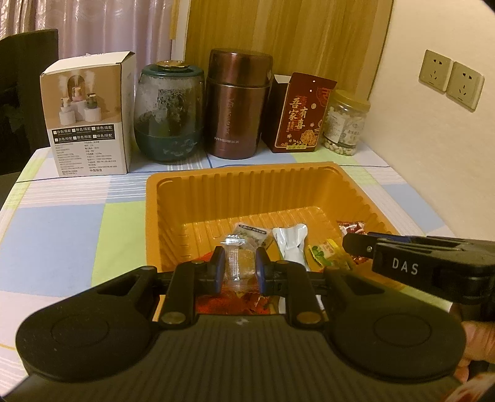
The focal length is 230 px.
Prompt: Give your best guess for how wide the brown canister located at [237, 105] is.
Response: 10.1 cm wide.

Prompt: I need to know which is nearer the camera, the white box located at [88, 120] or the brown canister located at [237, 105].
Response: I'd say the white box.

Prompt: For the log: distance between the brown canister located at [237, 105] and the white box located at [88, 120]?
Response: The distance is about 24.0 cm.

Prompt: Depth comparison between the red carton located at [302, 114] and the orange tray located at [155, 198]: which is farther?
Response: The red carton lies farther out.

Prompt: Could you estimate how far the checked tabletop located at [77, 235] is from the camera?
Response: Looks like 24.0 cm.

